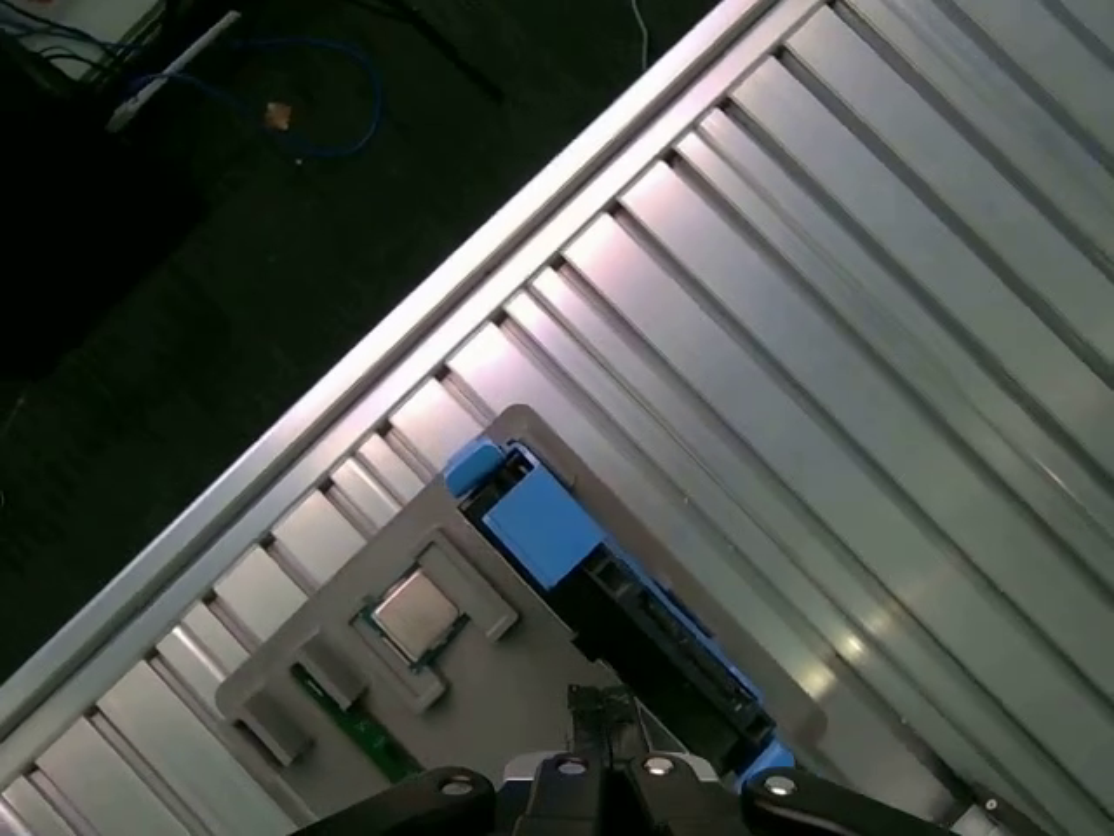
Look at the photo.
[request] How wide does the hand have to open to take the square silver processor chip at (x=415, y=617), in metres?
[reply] 0.032 metres
